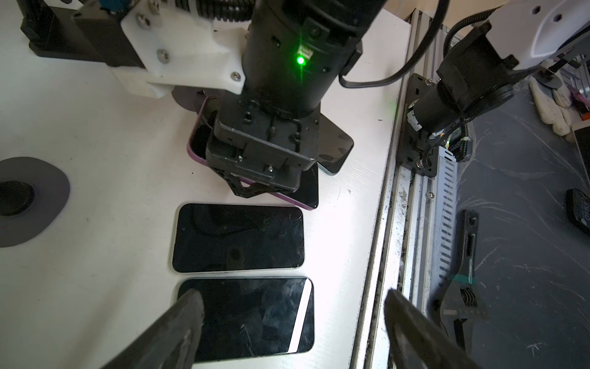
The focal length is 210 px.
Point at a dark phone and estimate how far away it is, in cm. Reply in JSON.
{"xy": [228, 237], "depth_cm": 23.6}
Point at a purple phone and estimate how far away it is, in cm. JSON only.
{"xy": [304, 197], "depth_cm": 23.0}
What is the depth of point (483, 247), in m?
0.323
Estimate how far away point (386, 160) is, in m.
0.335
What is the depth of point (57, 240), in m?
0.205
